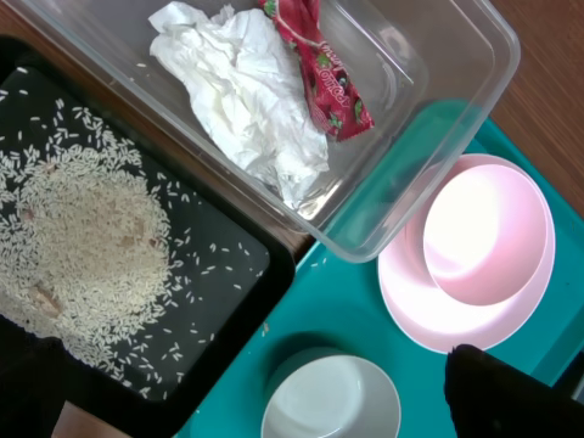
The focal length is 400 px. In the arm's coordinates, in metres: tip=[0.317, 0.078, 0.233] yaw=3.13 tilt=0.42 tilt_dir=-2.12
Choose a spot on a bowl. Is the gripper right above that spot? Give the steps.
Bowl: at (335, 396)
Where the gripper would land: (193, 233)
Error right in the image ≈ 0.127 m
Error up in the image ≈ -0.155 m
Image right, in the arm's axes = (cos(yaw), sin(yaw)) = (cos(3.13), sin(3.13)) = (-1.000, 0.012)
Image up, in the arm's axes = (-sin(yaw), cos(yaw)) = (-0.012, -1.000)
Move = error right × image right + error up × image up = 0.127 × (-1.000, 0.012) + (-0.155) × (-0.012, -1.000) = (-0.125, 0.157) m
Goal = tip + move = (0.317, 0.078) + (-0.125, 0.157) = (0.192, 0.235) m
Length of the move = √((-0.125)² + 0.157²) = 0.201 m
Lined up (within 0.02 m)? 0.201 ≥ 0.02, so no
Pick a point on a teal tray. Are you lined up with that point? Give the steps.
Teal tray: at (329, 312)
Where the gripper would land: (193, 233)
Error right in the image ≈ 0.121 m
Error up in the image ≈ -0.076 m
Image right, in the arm's axes = (cos(yaw), sin(yaw)) = (cos(3.13), sin(3.13)) = (-1.000, 0.012)
Image up, in the arm's axes = (-sin(yaw), cos(yaw)) = (-0.012, -1.000)
Move = error right × image right + error up × image up = 0.121 × (-1.000, 0.012) + (-0.076) × (-0.012, -1.000) = (-0.120, 0.077) m
Goal = tip + move = (0.317, 0.078) + (-0.120, 0.077) = (0.197, 0.155) m
Length of the move = √((-0.120)² + 0.077²) = 0.143 m
Lined up (within 0.02 m)? 0.143 ≥ 0.02, so no
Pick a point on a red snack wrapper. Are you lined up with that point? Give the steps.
Red snack wrapper: at (337, 108)
Where the gripper would land: (193, 233)
Error right in the image ≈ 0.101 m
Error up in the image ≈ 0.095 m
Image right, in the arm's axes = (cos(yaw), sin(yaw)) = (cos(3.13), sin(3.13)) = (-1.000, 0.012)
Image up, in the arm's axes = (-sin(yaw), cos(yaw)) = (-0.012, -1.000)
Move = error right × image right + error up × image up = 0.101 × (-1.000, 0.012) + 0.095 × (-0.012, -1.000) = (-0.102, -0.094) m
Goal = tip + move = (0.317, 0.078) + (-0.102, -0.094) = (0.215, -0.016) m
Length of the move = √((-0.102)² + (-0.094)²) = 0.139 m
Lined up (within 0.02 m)? 0.139 ≥ 0.02, so no
